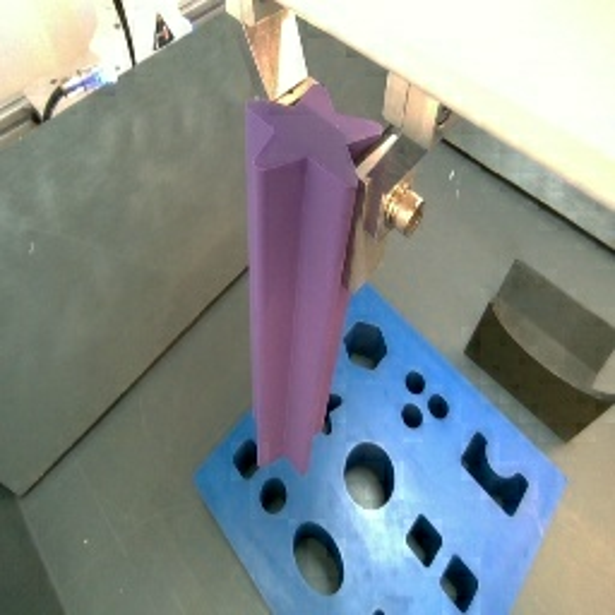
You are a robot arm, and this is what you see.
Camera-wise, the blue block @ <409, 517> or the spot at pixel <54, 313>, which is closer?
The blue block @ <409, 517>
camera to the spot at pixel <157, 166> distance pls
16.2 inches
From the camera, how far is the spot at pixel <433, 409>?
14.2 inches
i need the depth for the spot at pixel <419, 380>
14.4 inches
